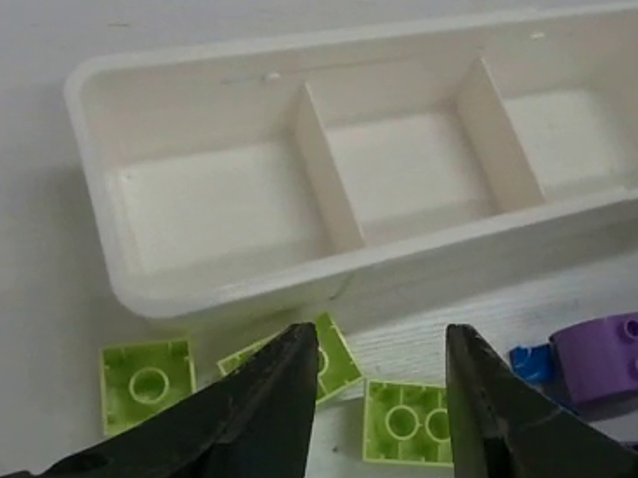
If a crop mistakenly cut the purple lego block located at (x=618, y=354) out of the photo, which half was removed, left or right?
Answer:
right
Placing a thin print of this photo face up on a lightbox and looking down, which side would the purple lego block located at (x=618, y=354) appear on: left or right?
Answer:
right
